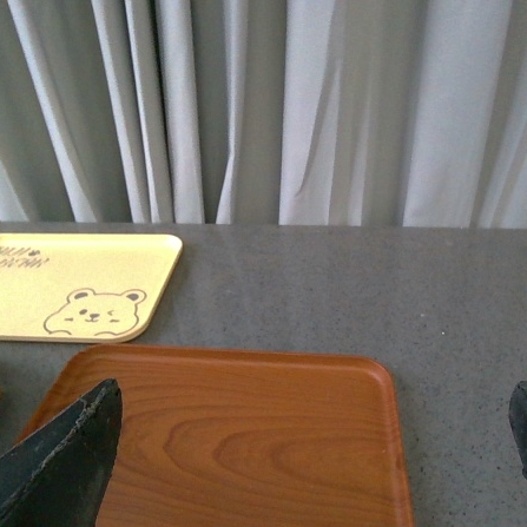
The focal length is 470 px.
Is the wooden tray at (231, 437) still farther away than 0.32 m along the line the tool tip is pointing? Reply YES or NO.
NO
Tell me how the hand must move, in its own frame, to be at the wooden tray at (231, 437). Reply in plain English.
Measured from the fingertips in gripper coordinates, the wooden tray at (231, 437) lies 4.6 cm to the left, 22.9 cm down and 19.5 cm forward.
